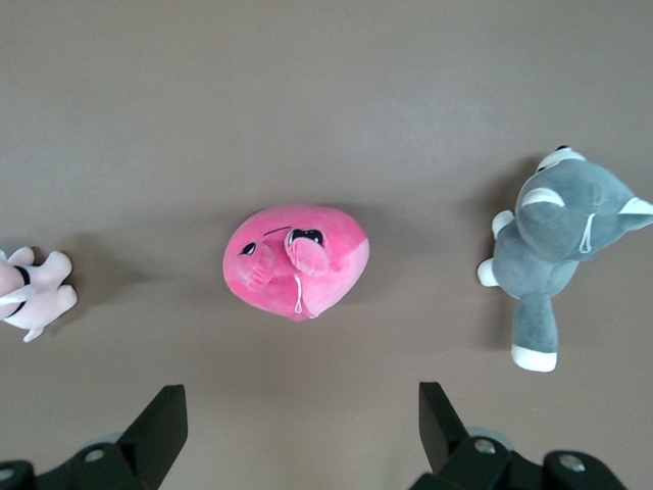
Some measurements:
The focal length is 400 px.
Looking at this frame, should the TCP go left to align with the toy seen at <296, 257>?
Yes.
From the end effector's own viewpoint, up or down to point at the toy seen at <296, 257>?
Up.
Robot self-check: advance 0.11 m in gripper direction; still short of the toy seen at <296, 257>?
Yes.
